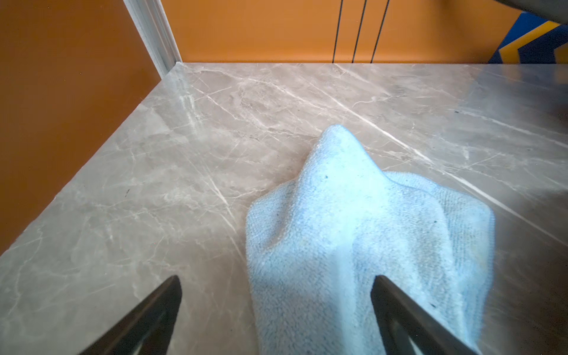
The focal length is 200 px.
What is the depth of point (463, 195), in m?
0.176
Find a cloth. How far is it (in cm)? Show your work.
Position in the image: (353, 230)
Endpoints: (245, 239), (495, 239)
Apparent size = 495 - 245 = 250 px
Actual size ≈ 19.2 cm
Depth = focal length × actual size / apparent size = 200 × 19.2 / 250 = 15.4 cm
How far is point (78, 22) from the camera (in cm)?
26.5
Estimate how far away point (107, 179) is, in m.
0.219
